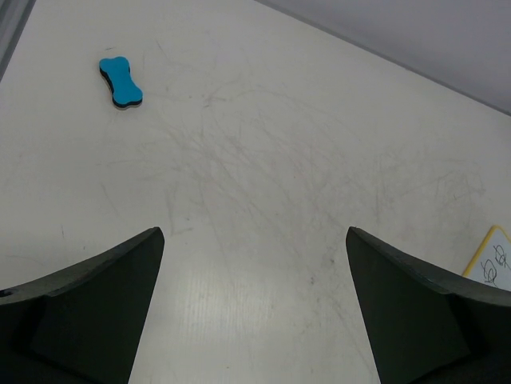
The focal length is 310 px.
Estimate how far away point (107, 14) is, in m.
0.465
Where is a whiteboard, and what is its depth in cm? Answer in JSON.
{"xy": [489, 268], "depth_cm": 63.9}
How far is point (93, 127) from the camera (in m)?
0.412
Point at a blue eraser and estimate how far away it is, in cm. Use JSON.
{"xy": [126, 95], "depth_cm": 42.2}
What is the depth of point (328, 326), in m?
0.467
